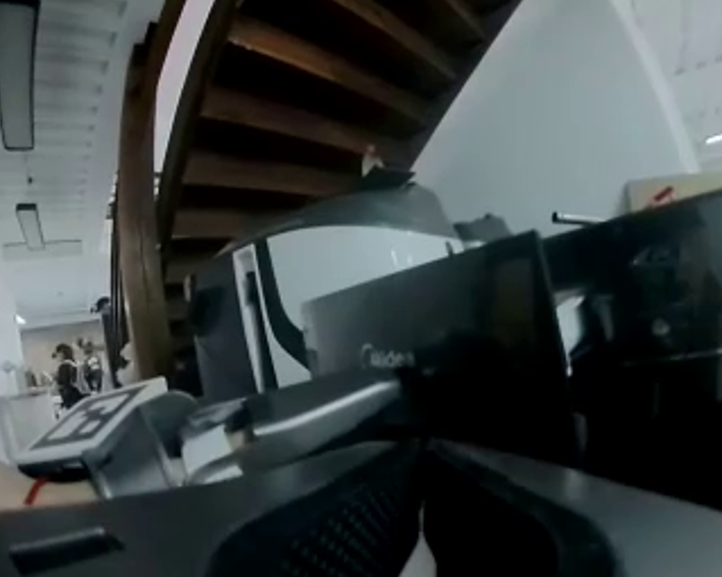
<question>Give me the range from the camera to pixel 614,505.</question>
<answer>5.6cm</answer>
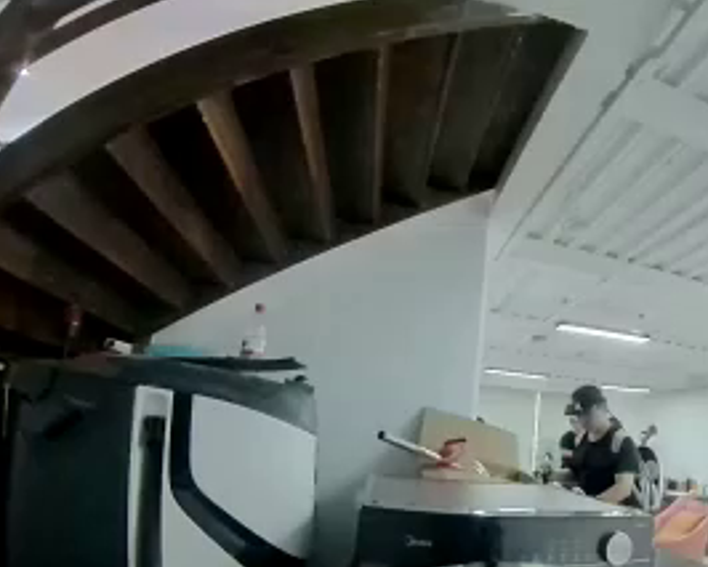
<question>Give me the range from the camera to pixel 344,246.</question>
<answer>233.5cm</answer>
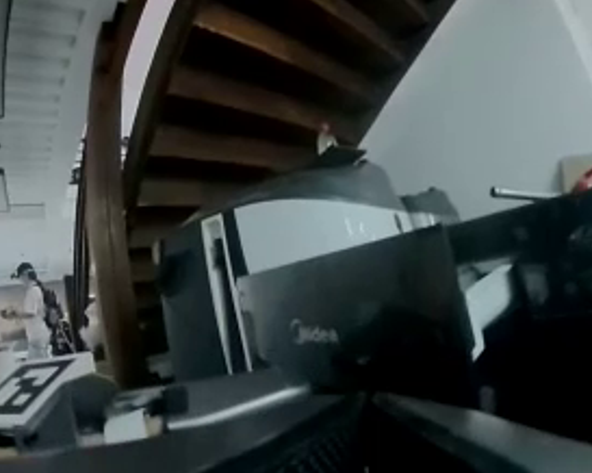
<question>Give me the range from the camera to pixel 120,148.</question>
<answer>149.3cm</answer>
